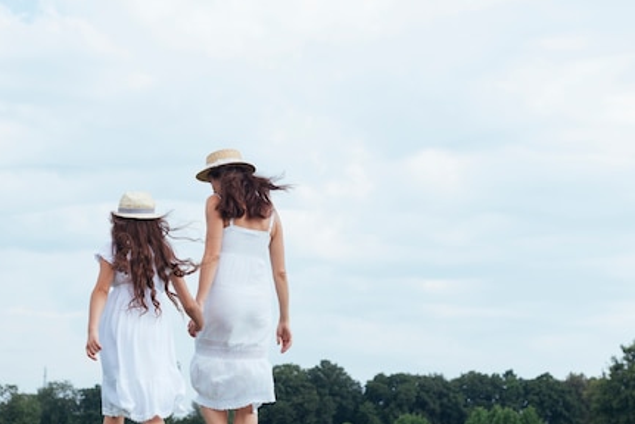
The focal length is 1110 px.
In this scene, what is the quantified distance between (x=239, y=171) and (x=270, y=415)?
57.4m

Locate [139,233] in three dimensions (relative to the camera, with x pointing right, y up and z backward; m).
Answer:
(-1.53, -0.18, -9.54)

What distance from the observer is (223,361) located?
9856 millimetres

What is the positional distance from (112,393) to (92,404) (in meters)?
63.0

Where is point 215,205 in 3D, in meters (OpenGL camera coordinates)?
(-0.89, 0.06, -9.75)

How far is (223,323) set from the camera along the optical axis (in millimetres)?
9742

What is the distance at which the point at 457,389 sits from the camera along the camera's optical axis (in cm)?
7851

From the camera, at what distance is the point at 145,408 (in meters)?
9.37

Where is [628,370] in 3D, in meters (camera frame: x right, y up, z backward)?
(20.71, -10.55, -73.79)

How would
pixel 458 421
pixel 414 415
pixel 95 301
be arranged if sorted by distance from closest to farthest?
pixel 95 301
pixel 414 415
pixel 458 421

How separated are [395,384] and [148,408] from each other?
6636cm

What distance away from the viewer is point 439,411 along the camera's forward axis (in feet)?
249

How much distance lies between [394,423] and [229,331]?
5595 cm

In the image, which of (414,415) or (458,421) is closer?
(414,415)

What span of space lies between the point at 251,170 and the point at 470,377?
71.7m

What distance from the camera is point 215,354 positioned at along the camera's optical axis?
9.87m

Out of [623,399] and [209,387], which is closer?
[209,387]

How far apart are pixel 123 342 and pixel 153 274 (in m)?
0.63

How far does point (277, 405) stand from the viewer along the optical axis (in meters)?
66.5

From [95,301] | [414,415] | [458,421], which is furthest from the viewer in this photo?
[458,421]

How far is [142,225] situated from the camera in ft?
31.4

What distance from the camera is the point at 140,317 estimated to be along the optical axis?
9.51 meters

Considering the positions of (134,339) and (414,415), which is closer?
(134,339)
